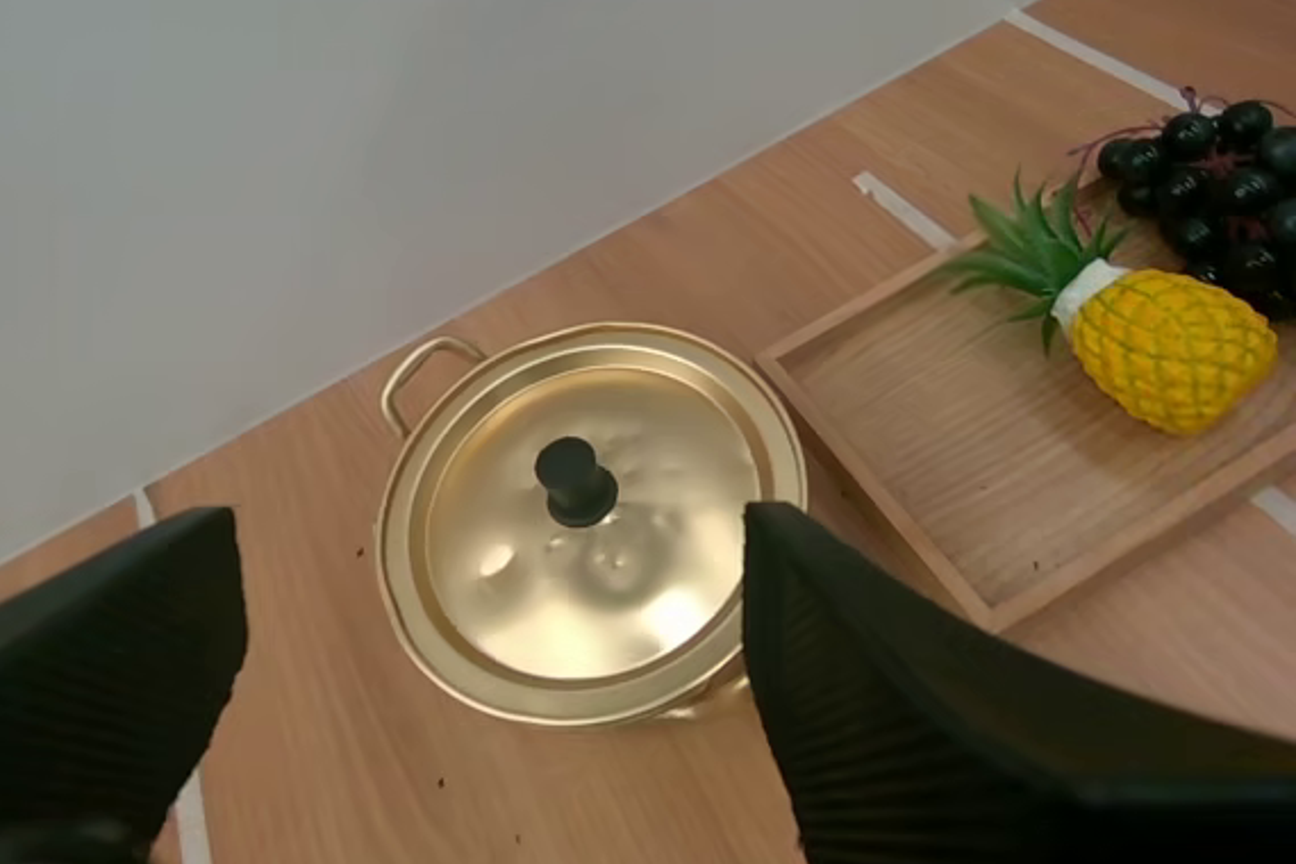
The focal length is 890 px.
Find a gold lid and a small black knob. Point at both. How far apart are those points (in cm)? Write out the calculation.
Gold lid: pixel (560, 540), depth ≈ 32.9 cm
Small black knob: pixel (580, 489), depth ≈ 31.8 cm
Gap across the image ≈ 2.2 cm
Depth gap = 32.9 - 31.8 = 1.1 cm
Distance = √(gap across the image² + depth gap²) = √(2.2² + 1.1²) = 2.5 cm
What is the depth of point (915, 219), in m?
0.48
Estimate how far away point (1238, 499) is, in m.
0.34
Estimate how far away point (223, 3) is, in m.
0.36
